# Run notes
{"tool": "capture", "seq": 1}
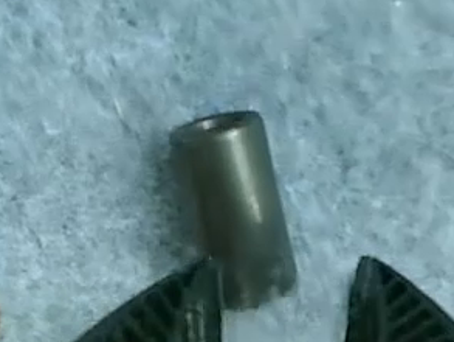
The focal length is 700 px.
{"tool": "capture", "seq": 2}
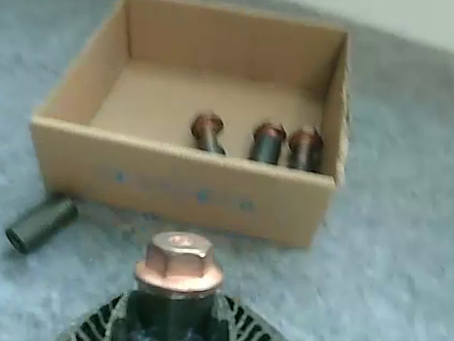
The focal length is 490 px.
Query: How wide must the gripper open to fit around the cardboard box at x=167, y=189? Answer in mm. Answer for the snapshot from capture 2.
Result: Roughly 159 mm.
